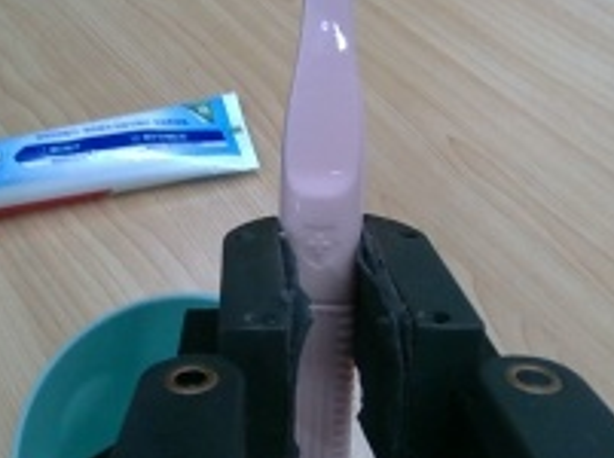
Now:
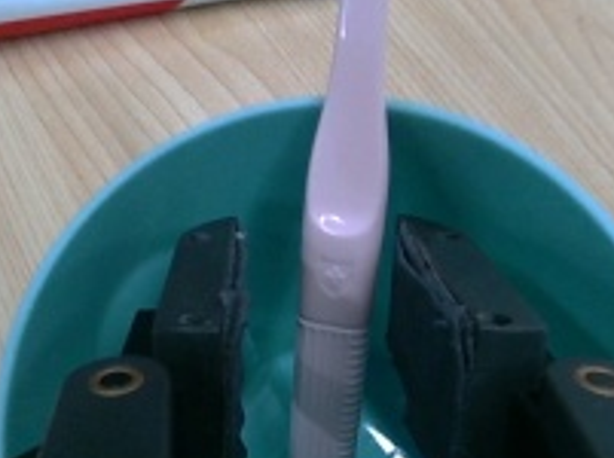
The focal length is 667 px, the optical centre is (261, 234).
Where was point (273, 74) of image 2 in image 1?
[176, 243]
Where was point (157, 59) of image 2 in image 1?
[93, 233]
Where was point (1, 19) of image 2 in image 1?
out of view
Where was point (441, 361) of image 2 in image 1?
on the gripper
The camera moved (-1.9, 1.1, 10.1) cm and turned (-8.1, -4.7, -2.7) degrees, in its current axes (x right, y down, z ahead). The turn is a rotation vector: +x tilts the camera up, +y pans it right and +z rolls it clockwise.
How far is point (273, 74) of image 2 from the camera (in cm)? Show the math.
Match in image 1: (176, 243)
Lens distortion: small
With the camera's turn undone = (176, 243) rotated by (8.1, 4.7, 2.7) degrees = (233, 146)
Disparity in y = 146 - 74 = 72 px
Pixels from centre = 146 - 234 = -88 px
Depth = (focal length × move down - pixels from centre × move ahead) / disparity = (667 × 1.1 - (-88) × 10.1) / 72 = (733.7 - (-888.8)) / 72 = 1622.5 / 72 = 22.5 cm
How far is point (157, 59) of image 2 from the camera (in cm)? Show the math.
Match in image 1: (93, 233)
Lens distortion: small
With the camera's turn undone = (93, 233) rotated by (8.1, 4.7, 2.7) degrees = (151, 132)
Disparity in y = 132 - 59 = 73 px
Pixels from centre = 132 - 234 = -102 px
Depth = (focal length × move down - pixels from centre × move ahead) / disparity = (667 × 1.1 - (-102) × 10.1) / 73 = (733.7 - (-1030.2)) / 73 = 1763.9 / 73 = 24.2 cm
